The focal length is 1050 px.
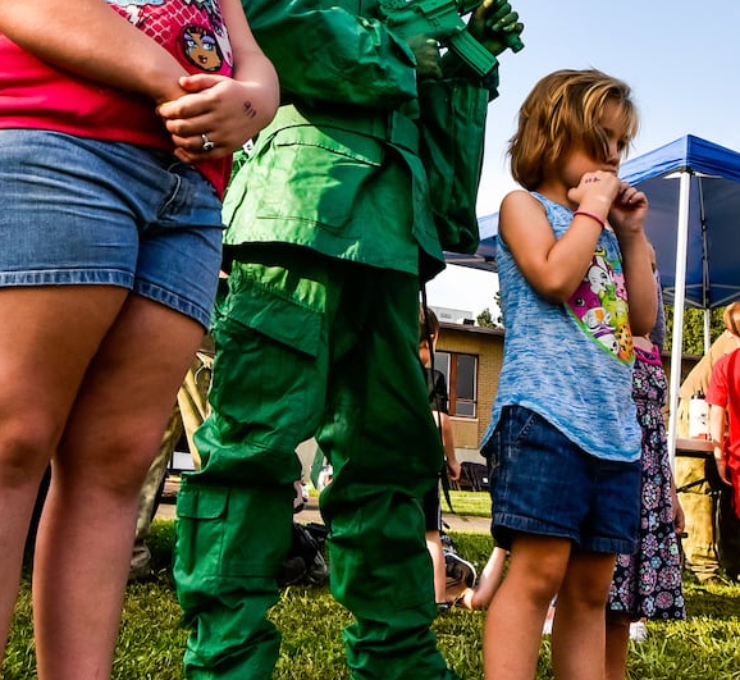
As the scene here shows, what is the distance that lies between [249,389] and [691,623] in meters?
3.25

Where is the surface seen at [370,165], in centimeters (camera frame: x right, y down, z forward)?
(0, -39, 236)

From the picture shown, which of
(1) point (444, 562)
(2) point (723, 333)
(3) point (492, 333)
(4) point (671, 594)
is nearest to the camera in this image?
(4) point (671, 594)

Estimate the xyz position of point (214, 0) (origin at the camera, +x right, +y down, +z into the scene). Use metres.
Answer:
(-0.26, -0.58, 1.76)

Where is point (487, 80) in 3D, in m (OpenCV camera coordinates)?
(0.31, -0.68, 2.75)

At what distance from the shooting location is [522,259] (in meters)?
2.16

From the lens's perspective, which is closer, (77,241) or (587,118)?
(77,241)

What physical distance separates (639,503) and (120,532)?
106 centimetres

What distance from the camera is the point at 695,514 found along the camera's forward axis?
301 inches

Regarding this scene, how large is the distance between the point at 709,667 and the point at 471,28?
86.1 inches

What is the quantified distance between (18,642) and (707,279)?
8982mm

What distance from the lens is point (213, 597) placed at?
2.19 m

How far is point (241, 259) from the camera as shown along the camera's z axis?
2.36 m

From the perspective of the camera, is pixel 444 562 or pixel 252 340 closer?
pixel 252 340

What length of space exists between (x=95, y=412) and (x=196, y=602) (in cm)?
75

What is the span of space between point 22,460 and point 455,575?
13.4 ft

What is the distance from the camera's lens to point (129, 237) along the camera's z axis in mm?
1552

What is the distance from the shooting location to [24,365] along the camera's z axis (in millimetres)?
1460

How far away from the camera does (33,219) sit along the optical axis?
147cm

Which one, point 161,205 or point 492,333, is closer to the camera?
point 161,205

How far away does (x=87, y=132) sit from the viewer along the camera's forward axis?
1.53 meters

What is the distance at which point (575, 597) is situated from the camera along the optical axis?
7.08 feet

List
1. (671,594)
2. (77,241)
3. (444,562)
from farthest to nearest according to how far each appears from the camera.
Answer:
(444,562)
(671,594)
(77,241)
